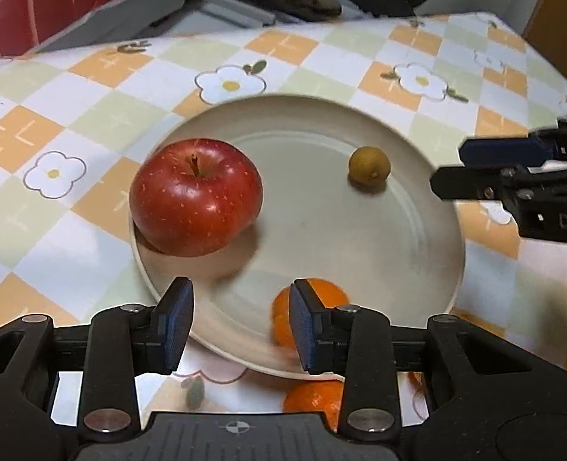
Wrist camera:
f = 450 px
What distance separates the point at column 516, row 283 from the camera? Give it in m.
0.282 metres.
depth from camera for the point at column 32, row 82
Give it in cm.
31.8 centimetres.
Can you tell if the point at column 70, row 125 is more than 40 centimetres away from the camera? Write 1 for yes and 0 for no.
0
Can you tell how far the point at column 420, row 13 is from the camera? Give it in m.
1.313 metres.
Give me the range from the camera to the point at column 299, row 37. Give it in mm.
411 millimetres.
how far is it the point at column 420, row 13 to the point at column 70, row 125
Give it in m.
1.351 metres.
